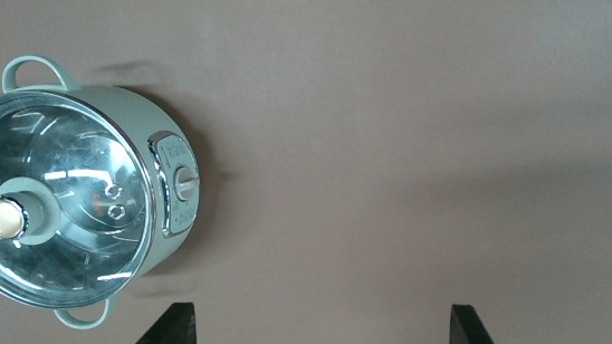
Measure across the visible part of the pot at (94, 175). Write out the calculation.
True span ≈ 26.3 cm
Opposite edges: (35, 304), (119, 88)
Apparent span = √((119 - 35)² + (304 - 88)²) = 232 px
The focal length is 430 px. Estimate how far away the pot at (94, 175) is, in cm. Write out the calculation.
Depth = focal length × true span / apparent span = 430 × 26.3 / 232 = 48.7 cm
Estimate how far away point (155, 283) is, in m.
0.62
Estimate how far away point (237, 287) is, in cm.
61.1
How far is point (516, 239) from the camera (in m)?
0.57
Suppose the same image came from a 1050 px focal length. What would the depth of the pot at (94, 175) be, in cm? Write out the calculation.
Depth = focal length × true span / apparent span = 1050 × 26.3 / 232 = 119.0 cm
